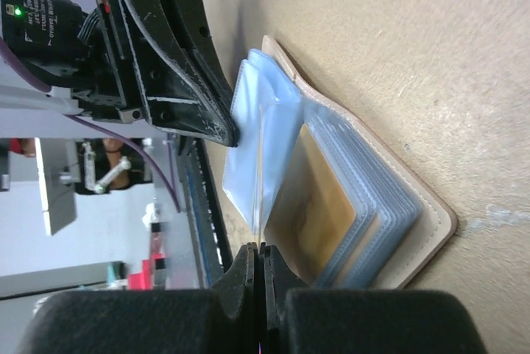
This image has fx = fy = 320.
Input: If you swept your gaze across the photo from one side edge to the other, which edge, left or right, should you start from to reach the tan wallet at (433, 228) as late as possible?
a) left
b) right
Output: a)
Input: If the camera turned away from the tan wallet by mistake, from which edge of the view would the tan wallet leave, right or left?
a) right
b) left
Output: a)
